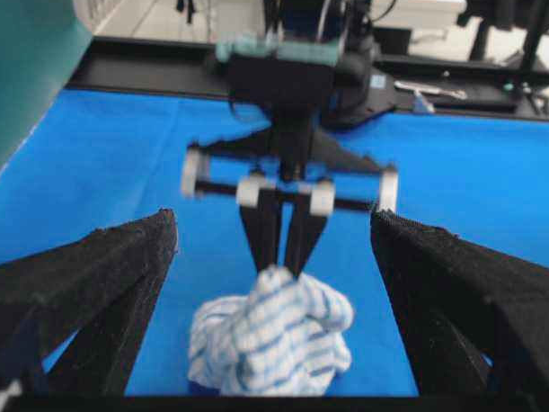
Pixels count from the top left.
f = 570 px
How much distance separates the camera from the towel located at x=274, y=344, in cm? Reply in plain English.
Relative to the camera, the towel located at x=274, y=344 sits at a depth of 32.0 centimetres.
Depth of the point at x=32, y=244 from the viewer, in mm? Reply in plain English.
The distance from the camera to the point at x=32, y=244 is 552 millimetres.
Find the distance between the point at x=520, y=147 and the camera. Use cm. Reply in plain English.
The z-distance from the camera to the point at x=520, y=147 is 74.4 centimetres.
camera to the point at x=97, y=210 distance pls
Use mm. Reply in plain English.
In this image, the depth of the point at x=97, y=210 is roughly 599 millimetres.
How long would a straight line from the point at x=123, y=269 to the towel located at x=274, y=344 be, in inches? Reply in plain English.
The straight-line distance between the point at x=123, y=269 and the towel located at x=274, y=344 is 8.2 inches.
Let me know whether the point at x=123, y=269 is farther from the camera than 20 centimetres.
No
